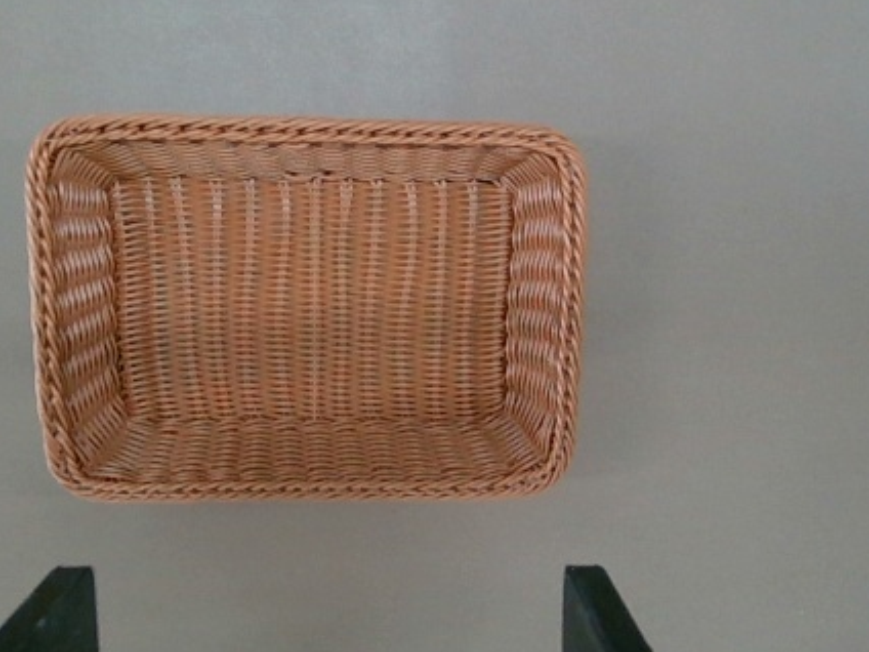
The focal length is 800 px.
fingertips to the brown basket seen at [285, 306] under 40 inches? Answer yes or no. yes
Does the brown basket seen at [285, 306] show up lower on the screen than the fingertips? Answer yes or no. no
